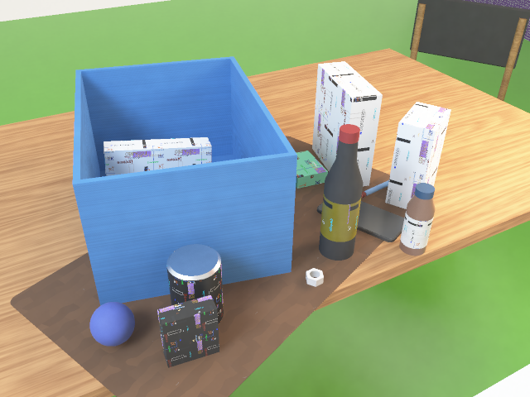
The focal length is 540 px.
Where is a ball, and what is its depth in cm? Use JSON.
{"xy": [112, 323], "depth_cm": 71.3}
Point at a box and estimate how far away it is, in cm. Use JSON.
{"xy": [189, 330], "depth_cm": 69.4}
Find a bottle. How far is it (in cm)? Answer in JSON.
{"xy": [342, 198], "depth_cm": 82.9}
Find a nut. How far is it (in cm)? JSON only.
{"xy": [314, 274], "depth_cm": 86.3}
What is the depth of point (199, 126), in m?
1.121
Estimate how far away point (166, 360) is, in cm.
71.2
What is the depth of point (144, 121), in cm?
108.2
